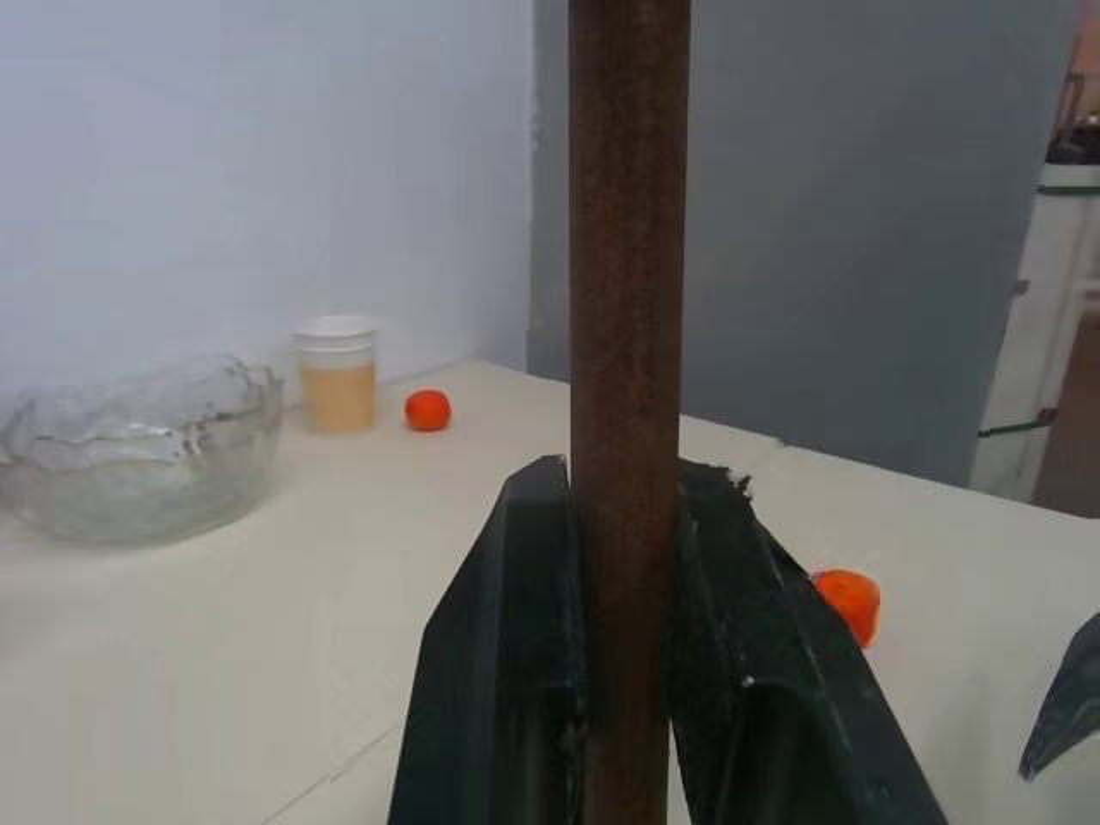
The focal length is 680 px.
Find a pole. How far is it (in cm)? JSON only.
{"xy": [628, 43], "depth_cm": 6.4}
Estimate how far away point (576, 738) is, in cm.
5.9
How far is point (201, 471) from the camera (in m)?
0.421
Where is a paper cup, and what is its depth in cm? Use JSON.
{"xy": [334, 344], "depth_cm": 57.5}
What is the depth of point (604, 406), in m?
0.071
